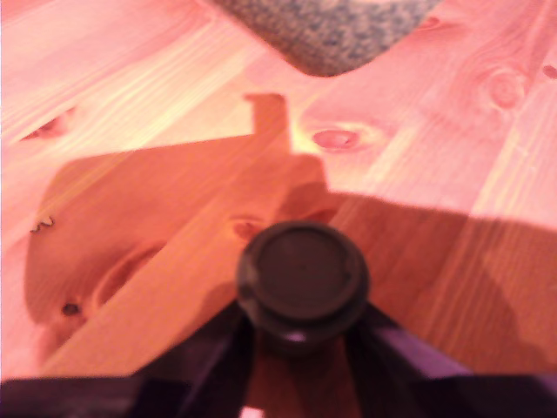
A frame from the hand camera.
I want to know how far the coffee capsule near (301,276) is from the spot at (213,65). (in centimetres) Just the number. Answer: 16.7
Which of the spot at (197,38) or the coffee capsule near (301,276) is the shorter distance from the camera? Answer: coffee capsule near (301,276)
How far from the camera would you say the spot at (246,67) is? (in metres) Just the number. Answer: 0.226
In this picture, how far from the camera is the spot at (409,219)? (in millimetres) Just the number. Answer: 168
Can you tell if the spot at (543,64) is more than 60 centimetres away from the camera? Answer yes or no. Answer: No
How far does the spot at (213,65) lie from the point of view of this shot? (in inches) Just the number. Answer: 8.9
